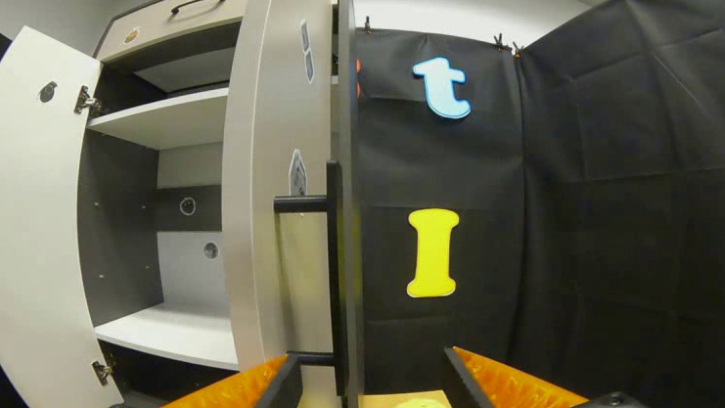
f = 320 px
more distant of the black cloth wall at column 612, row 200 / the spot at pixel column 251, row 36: The black cloth wall at column 612, row 200
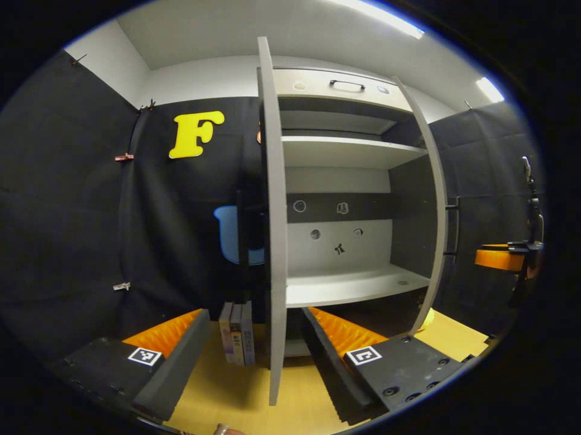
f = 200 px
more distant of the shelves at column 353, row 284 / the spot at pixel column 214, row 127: The spot at pixel column 214, row 127
